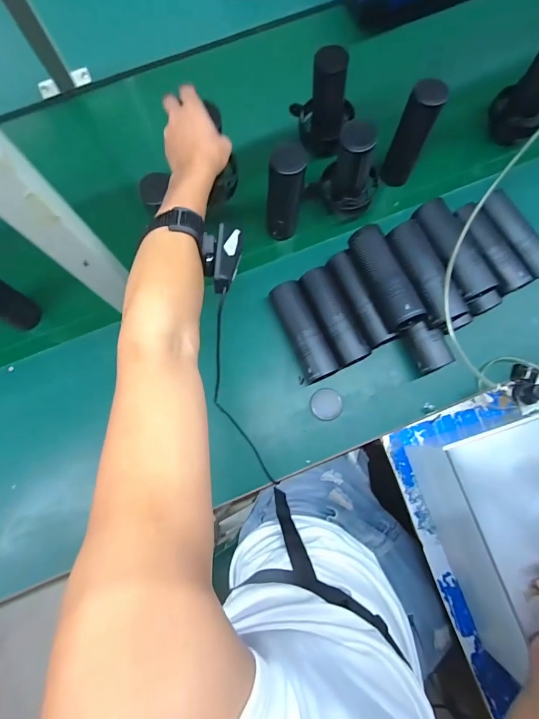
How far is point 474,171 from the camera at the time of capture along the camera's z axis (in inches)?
28.78

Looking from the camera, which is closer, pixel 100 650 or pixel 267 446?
pixel 100 650

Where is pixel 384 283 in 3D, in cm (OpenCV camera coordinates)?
(17.1, -11.3, 54.7)

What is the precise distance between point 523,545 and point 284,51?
1038mm

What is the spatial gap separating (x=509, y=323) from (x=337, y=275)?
12.92 inches

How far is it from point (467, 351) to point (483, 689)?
52.7 centimetres

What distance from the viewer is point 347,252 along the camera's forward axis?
1.970ft

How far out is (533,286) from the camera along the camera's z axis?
2.045ft

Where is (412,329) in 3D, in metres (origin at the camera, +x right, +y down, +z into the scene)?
(0.224, -0.047, 0.581)

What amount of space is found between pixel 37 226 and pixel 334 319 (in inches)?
15.96

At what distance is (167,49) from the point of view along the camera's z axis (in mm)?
822

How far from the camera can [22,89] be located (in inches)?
39.34

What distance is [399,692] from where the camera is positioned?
0.340 m

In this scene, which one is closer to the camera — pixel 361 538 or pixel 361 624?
pixel 361 624

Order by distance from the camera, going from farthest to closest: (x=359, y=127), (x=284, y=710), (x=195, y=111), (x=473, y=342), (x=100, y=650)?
(x=473, y=342) > (x=359, y=127) > (x=195, y=111) > (x=284, y=710) > (x=100, y=650)

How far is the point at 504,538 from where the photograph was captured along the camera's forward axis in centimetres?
42.5

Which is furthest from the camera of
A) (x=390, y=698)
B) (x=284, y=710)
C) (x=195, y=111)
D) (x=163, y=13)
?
(x=163, y=13)

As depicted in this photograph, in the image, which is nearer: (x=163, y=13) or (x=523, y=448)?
(x=523, y=448)

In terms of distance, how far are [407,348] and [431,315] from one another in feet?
0.230

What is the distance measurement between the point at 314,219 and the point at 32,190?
1.740 ft

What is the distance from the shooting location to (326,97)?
0.616 metres

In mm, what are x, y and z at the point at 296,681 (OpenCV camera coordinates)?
(16, 190, 219)

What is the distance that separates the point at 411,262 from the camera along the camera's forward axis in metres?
0.557
